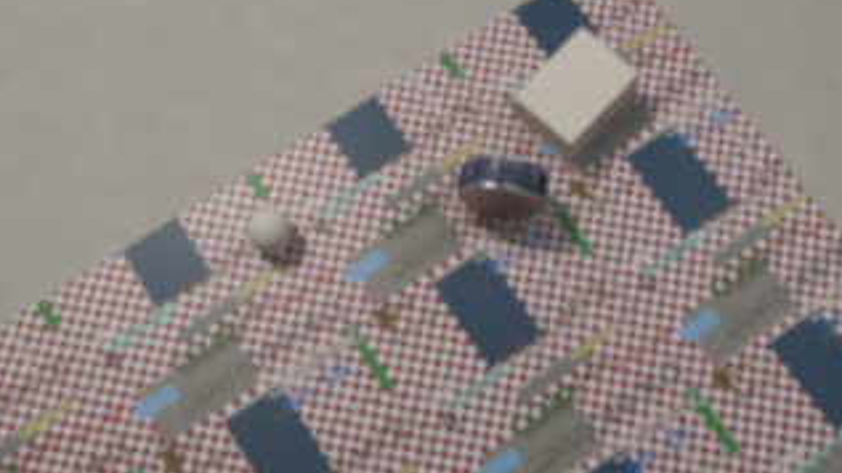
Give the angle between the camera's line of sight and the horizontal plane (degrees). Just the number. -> 72
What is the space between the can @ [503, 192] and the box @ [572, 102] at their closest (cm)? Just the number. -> 4
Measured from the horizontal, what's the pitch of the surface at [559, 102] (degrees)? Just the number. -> 0
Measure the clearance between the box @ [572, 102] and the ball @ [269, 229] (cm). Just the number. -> 24
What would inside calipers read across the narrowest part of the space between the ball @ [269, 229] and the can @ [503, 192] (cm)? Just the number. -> 16
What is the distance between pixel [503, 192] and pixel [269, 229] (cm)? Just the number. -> 22
